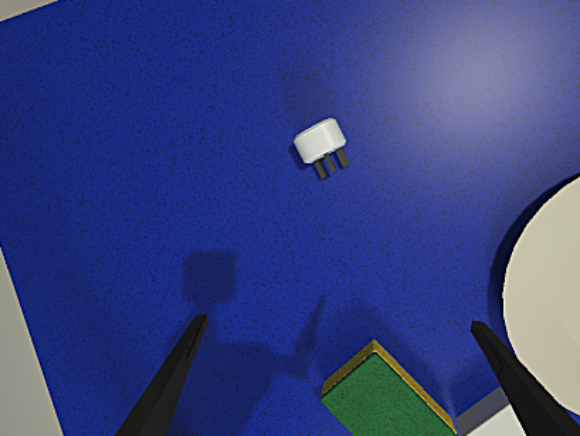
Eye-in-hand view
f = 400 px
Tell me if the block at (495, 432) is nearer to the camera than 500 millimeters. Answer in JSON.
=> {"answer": true}
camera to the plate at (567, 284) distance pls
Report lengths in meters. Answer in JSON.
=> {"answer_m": 0.342}
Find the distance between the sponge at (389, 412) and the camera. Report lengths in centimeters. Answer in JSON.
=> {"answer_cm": 35.7}
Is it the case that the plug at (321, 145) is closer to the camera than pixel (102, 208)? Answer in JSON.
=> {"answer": true}
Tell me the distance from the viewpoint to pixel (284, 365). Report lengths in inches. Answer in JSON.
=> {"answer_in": 15.9}
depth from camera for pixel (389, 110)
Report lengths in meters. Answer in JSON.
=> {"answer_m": 0.354}
